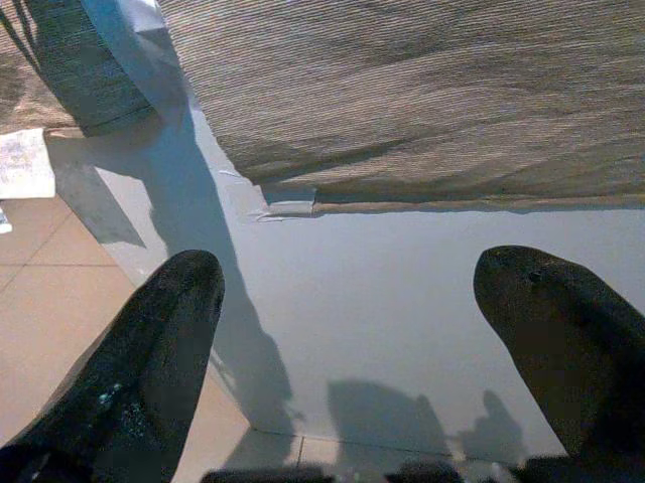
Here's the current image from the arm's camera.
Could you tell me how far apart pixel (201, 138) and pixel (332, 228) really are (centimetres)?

13.0

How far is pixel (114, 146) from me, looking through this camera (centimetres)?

33.2

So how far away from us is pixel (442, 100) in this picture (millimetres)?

235

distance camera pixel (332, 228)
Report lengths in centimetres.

35.6

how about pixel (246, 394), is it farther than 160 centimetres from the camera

No.

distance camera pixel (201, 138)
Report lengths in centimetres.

31.0

